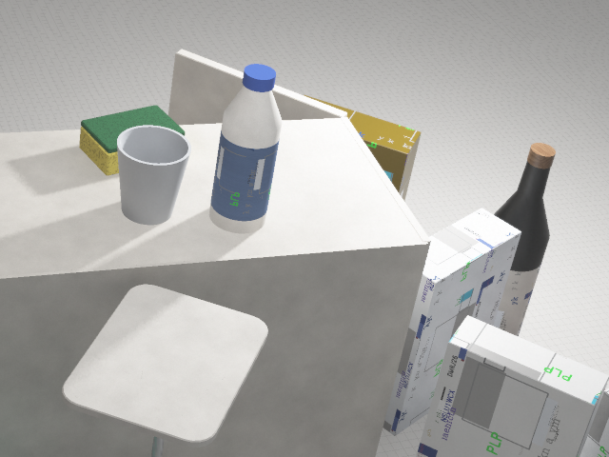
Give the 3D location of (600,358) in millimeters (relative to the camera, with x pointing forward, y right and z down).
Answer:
(1799, 387, 170)

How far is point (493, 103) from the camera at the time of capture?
2.329m

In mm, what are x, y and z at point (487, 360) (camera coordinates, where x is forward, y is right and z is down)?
(1386, 185, 133)

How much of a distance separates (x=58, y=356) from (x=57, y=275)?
9.8 centimetres

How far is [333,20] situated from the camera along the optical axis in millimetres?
2492

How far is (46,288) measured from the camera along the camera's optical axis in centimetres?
125.4

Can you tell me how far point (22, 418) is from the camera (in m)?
1.338

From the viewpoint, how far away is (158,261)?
1.288 m

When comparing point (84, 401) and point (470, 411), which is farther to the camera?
point (470, 411)

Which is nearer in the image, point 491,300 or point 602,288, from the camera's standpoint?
point 491,300

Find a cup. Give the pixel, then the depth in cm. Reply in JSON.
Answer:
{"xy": [150, 181], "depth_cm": 129.5}

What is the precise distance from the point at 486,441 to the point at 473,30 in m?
1.265

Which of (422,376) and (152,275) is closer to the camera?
(152,275)

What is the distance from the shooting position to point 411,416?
1.621 m

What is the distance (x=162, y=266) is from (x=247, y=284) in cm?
9.4

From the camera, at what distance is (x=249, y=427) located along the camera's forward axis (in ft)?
4.770

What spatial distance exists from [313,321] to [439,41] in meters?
1.202

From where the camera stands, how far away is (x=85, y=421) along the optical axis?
4.491 feet
